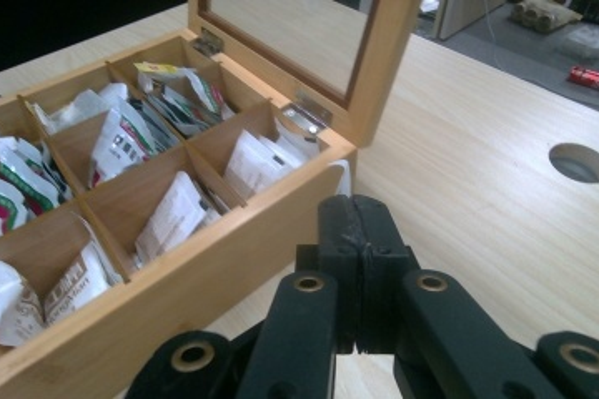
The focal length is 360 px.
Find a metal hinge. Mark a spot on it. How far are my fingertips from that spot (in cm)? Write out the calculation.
Where the fingertips would meet: pixel (344, 220), depth ~ 11.2 cm
Metal hinge: pixel (301, 112), depth ~ 25.6 cm
Forward = object depth - fingertip depth = 25.6 - 11.2 = 14.4 cm
Right of the fingertips ~ -1.8 cm
Down from the fingertips ~ -6.8 cm
Straight-line distance = sqrt(forward**2 + right**2 + down**2) = sqrt(14.4**2 + (-1.8)**2 + (-6.8)**2) = 16.0 cm
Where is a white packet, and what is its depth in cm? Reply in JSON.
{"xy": [10, 311], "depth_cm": 18.9}
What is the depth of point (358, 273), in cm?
8.2
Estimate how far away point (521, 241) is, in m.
0.270
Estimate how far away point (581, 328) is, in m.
0.229
